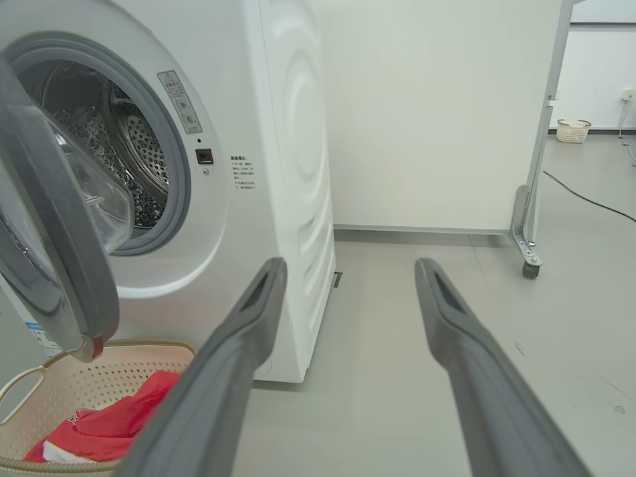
Q1. depth of the point at (269, 428)
A1. 52.1 centimetres

Q2. Range to the point at (69, 422)?
A2. 44.0 centimetres

Q3. How much extra depth does the point at (471, 90) have over the point at (7, 16)?
A3. 38.5 centimetres

Q4. What's the depth to the point at (316, 291)?
A4. 69.7 centimetres

Q5. Find the depth of the point at (289, 328).
A5. 51.2 centimetres

Q6. What is the direct line distance between the point at (471, 90) and the point at (289, 328)?
A6. 70.8 centimetres

Q7. Find the depth of the point at (116, 374).
A7. 56.0 centimetres

Q8. Give an estimate of the distance between the point at (69, 422) and the point at (7, 16).
A8. 51.9 centimetres

